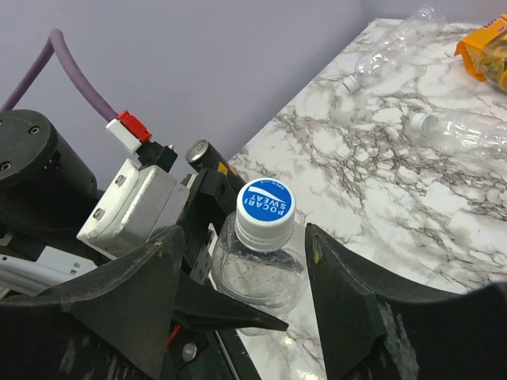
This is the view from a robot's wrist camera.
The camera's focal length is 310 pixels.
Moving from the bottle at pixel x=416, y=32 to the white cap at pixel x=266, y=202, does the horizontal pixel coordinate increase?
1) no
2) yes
1)
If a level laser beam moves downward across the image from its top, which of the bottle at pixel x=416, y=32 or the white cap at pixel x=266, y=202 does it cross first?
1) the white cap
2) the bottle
2)
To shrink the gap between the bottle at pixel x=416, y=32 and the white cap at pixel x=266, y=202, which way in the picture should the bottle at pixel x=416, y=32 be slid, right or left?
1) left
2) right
1)
